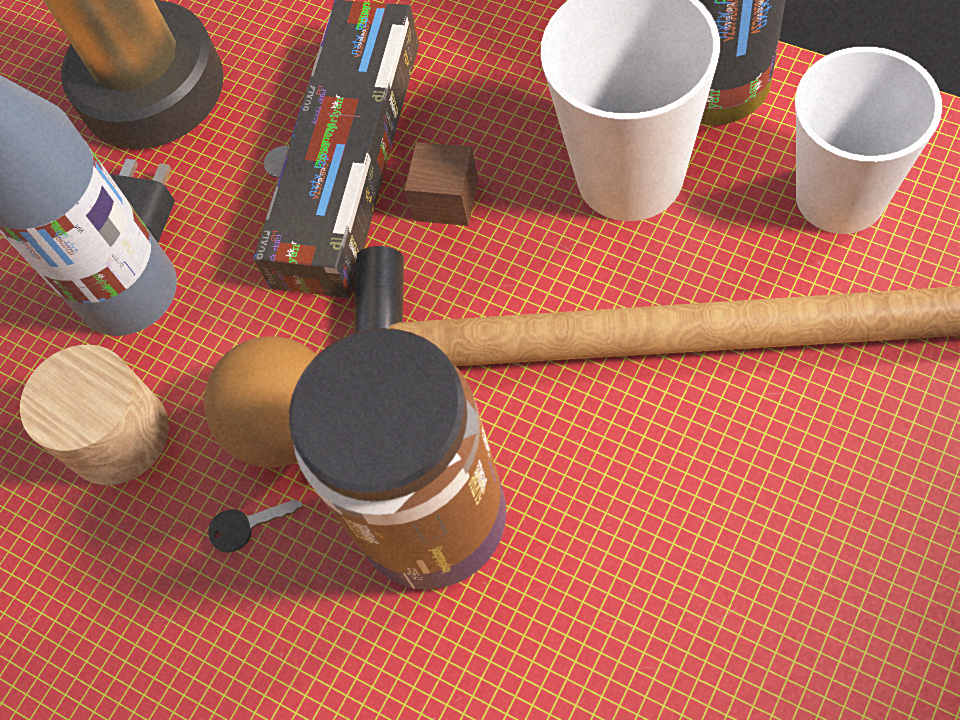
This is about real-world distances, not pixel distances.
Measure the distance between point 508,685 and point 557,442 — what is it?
0.125 m

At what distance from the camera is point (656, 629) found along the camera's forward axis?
55.2 cm

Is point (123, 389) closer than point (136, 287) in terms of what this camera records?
Yes

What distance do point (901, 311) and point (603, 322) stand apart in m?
0.148

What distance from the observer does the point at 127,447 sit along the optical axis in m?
0.593

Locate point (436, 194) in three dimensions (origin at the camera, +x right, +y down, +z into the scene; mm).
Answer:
(-24, -91, 636)

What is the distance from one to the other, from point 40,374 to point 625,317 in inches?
11.84

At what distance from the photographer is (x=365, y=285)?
622mm

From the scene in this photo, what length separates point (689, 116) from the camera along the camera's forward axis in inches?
22.14

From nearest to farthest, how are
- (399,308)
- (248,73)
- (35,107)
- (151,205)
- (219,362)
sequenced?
(35,107), (219,362), (399,308), (151,205), (248,73)

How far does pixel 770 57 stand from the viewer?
636 millimetres

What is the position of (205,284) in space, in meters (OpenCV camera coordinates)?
(-0.158, -0.043, 0.665)

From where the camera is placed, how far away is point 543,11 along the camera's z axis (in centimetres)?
72.1

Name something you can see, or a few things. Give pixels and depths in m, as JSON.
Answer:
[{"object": "jar", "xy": [400, 456], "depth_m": 0.447}, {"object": "key", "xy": [243, 525], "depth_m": 0.596}]

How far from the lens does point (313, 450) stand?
453 millimetres

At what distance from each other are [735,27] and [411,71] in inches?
8.20

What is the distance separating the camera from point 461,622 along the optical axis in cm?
56.4

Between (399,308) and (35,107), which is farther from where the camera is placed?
(399,308)
